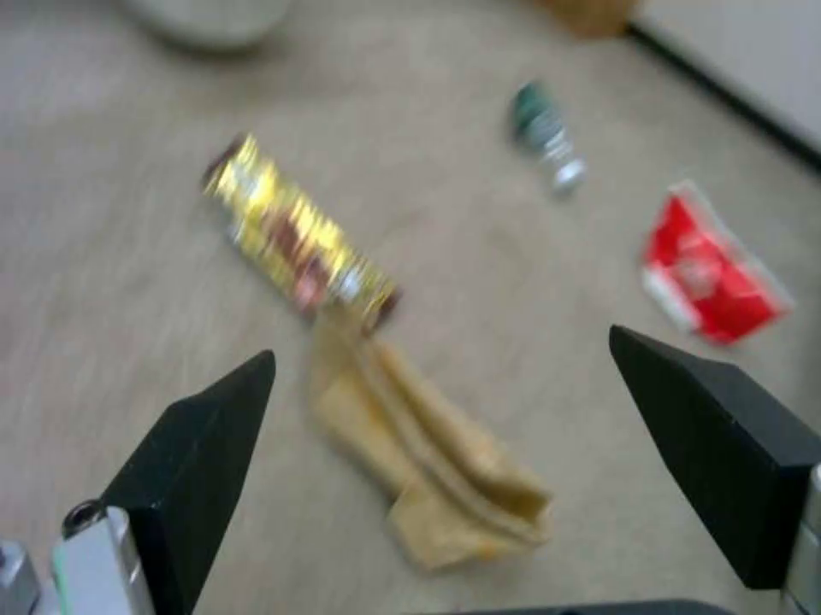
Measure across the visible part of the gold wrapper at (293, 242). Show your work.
Actual size: about 20.3 cm
Opposite edges: (214, 160), (374, 326)
Size in the image = sqrt((374 - 214)^2 + (326 - 160)^2) = 231 px
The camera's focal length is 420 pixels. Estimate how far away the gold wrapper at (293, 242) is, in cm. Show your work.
Depth = focal length * actual size / size in the image = 420 * 20.3 / 231 = 36.9 cm
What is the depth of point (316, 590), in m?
0.25
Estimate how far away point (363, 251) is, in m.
0.43
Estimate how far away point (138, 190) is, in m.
0.39
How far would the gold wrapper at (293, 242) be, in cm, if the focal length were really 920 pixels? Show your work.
Depth = focal length * actual size / size in the image = 920 * 20.3 / 231 = 80.8 cm
